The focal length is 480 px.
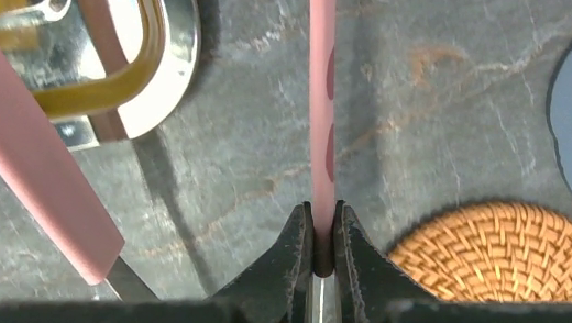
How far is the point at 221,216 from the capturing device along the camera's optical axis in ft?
0.58

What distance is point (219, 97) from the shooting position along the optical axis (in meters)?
0.16

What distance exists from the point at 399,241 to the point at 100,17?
128 millimetres

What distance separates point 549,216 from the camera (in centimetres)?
16.3

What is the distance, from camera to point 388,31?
15.3 centimetres

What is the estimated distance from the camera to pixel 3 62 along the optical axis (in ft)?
0.39

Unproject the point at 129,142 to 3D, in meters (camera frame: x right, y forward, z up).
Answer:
(-0.054, 0.170, 0.007)

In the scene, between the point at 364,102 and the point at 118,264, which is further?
the point at 118,264

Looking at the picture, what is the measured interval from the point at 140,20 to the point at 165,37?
1.4cm

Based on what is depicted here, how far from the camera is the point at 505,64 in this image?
0.503 feet

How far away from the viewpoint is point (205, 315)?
0.04 m

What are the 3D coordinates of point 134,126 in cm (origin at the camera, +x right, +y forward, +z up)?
(-4.8, 15.7, 1.1)

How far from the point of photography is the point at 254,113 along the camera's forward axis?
16.4cm

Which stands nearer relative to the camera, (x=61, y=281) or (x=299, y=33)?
(x=299, y=33)

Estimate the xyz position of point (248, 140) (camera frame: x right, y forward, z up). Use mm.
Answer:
(-13, 167, 7)

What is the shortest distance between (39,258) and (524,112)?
18.5 centimetres

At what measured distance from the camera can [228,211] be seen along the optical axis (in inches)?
6.92

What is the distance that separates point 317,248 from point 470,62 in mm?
81

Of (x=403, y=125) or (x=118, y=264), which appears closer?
(x=403, y=125)

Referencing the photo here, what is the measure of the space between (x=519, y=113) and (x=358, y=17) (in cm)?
6.5

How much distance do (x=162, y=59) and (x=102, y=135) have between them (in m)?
0.03
